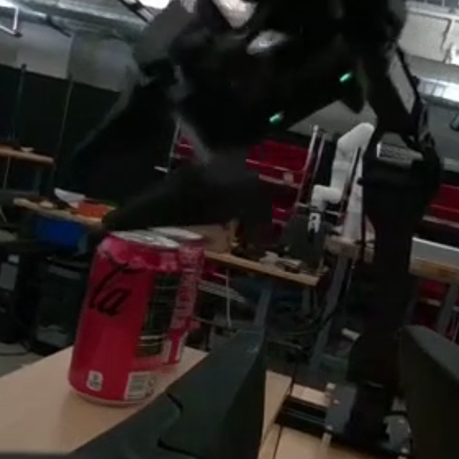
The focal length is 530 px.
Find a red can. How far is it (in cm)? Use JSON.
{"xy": [133, 277], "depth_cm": 38.1}
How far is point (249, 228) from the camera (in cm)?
33.6
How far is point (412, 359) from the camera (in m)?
0.099
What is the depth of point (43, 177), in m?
3.706
